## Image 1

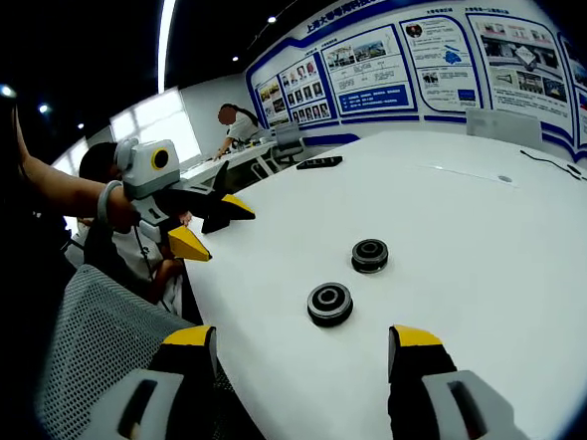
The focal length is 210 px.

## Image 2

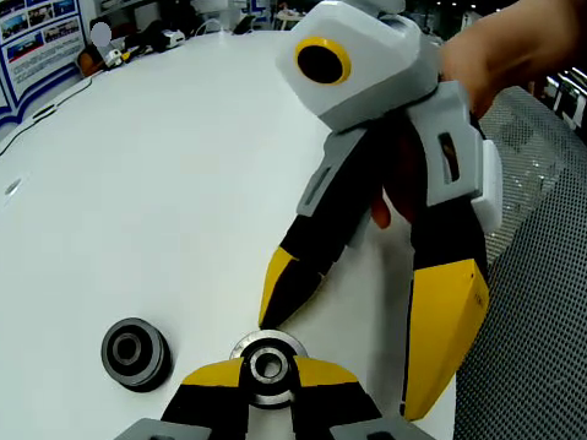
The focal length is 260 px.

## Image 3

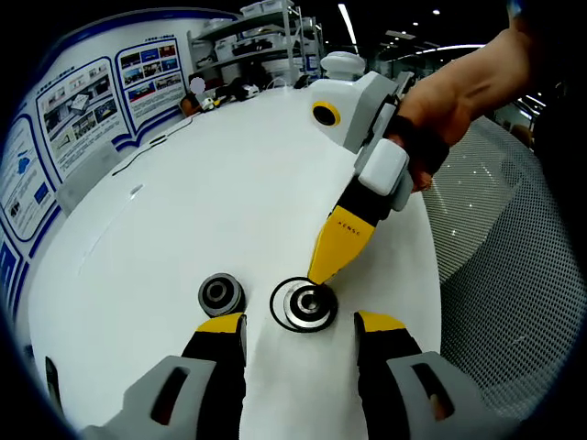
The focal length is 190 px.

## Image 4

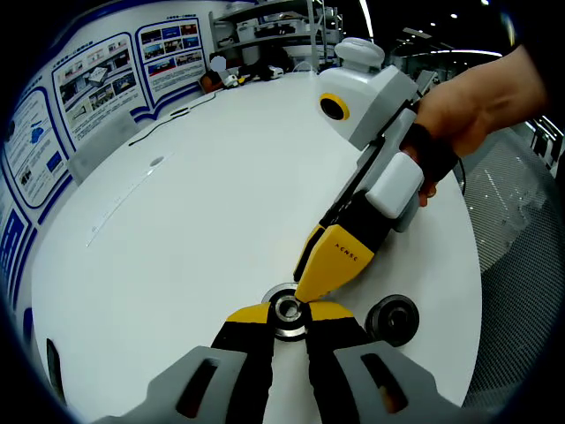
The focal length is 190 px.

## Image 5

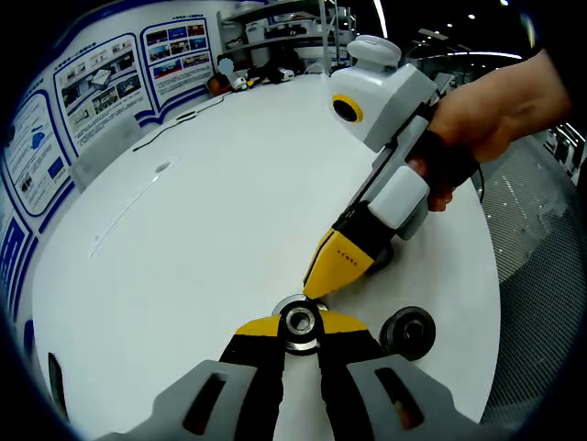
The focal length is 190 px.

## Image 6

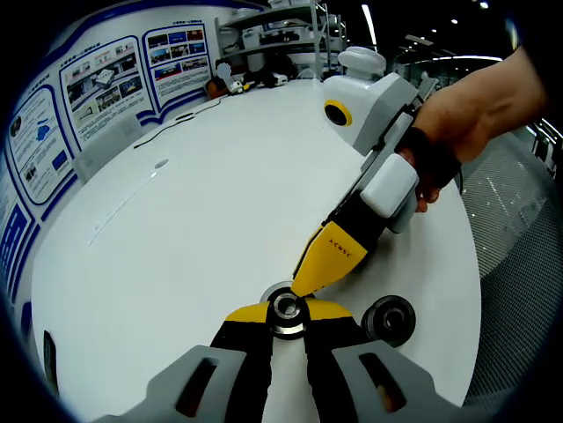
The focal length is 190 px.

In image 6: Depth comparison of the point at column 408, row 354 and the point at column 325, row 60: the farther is the point at column 325, row 60.
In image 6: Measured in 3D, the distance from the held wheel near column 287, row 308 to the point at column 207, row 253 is 10 cm.
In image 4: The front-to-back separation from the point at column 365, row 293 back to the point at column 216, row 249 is 4 cm.
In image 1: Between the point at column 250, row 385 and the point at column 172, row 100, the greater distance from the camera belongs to the point at column 172, row 100.
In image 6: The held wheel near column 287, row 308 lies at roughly 13 cm from the camera.
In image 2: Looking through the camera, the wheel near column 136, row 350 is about 11 cm away.
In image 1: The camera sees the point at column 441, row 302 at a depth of 15 cm.
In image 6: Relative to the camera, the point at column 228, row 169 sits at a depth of 29 cm.
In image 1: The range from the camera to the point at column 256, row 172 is 219 cm.
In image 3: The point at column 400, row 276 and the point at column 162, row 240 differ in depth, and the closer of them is the point at column 400, row 276.
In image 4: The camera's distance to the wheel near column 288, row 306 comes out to 12 cm.
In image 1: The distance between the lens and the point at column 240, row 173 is 237 cm.
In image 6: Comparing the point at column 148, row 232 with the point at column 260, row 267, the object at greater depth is the point at column 148, row 232.
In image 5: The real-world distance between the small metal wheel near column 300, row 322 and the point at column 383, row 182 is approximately 10 cm.
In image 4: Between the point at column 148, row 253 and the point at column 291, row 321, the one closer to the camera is the point at column 291, row 321.
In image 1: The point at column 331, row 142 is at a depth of 301 cm.
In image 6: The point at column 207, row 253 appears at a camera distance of 18 cm.
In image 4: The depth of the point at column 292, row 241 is 18 cm.
